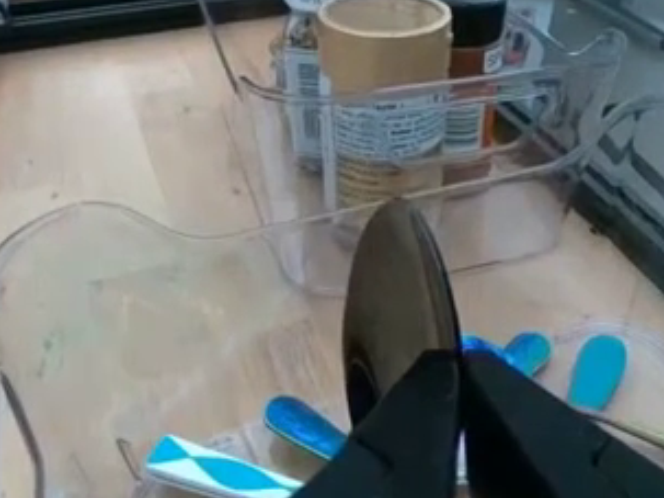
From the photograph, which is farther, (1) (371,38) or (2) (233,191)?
(2) (233,191)

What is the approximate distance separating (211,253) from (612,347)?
0.197 meters

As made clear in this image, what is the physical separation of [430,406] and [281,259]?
10.86 inches

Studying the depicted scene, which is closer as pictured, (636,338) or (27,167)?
(636,338)

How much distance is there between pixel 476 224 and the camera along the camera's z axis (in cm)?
34.5

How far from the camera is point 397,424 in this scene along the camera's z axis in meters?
0.077

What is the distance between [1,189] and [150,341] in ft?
0.536

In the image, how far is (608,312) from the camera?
12.46 inches

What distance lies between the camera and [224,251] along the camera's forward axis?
1.197ft

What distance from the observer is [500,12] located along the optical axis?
1.125ft

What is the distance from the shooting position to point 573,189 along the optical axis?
353 millimetres

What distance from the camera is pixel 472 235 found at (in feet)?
1.132

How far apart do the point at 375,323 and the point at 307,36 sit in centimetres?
24.6

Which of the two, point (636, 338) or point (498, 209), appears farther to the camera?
point (498, 209)

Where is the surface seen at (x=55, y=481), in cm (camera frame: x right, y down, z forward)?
(-9.9, 8.4, 26.2)

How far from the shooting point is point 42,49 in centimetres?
57.2

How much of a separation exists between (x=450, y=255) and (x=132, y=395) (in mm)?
158

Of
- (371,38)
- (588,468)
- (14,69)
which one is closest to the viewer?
(588,468)

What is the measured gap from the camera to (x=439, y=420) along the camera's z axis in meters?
0.079

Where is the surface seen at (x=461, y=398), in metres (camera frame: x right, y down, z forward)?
(0.017, 0.019, 0.090)

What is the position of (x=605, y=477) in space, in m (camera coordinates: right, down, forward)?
(0.026, 0.021, 0.064)

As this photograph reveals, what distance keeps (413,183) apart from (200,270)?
0.373ft

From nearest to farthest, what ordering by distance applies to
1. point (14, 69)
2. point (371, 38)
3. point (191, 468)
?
point (191, 468) → point (371, 38) → point (14, 69)
